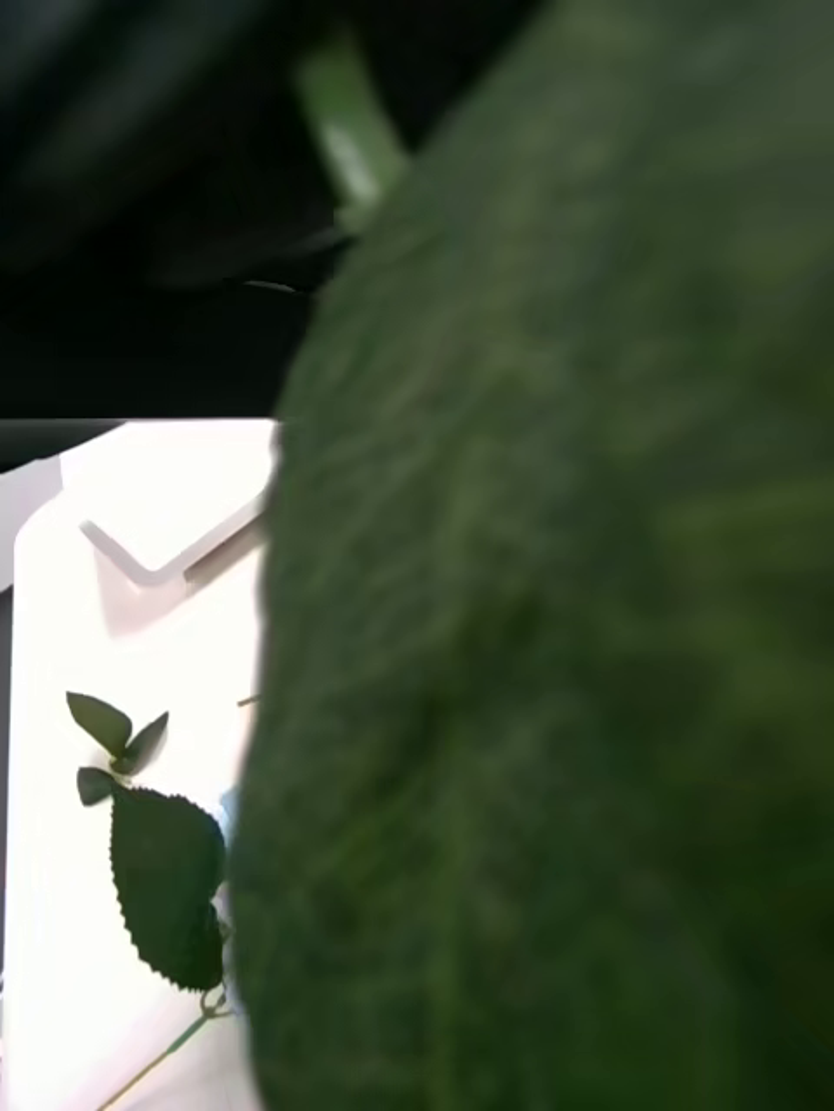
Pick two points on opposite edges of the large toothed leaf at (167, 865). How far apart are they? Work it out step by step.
Physical size ≈ 8.5 cm
Opposite edges: (167, 797), (167, 978)
Size in pixels = 978 − 797 = 181 px
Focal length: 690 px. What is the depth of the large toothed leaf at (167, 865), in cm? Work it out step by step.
Distance = focal length × physical size ÷ size in pixels = 690 × 8.5 ÷ 181 = 32.4 cm
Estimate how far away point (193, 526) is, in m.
0.723
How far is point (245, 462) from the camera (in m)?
0.759
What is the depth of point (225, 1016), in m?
0.384
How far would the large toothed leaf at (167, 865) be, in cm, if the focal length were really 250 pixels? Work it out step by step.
Distance = focal length × physical size ÷ size in pixels = 250 × 8.5 ÷ 181 = 11.7 cm
